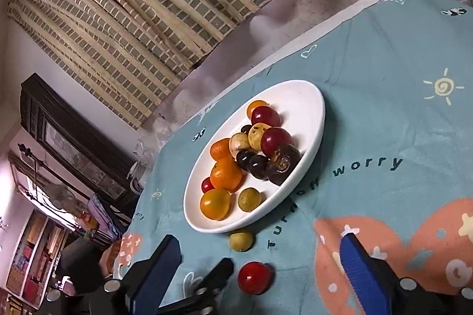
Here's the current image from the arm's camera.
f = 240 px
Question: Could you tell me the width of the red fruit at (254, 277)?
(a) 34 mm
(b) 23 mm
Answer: (a) 34 mm

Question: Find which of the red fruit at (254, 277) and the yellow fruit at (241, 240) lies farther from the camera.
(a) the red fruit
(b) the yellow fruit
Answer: (b) the yellow fruit

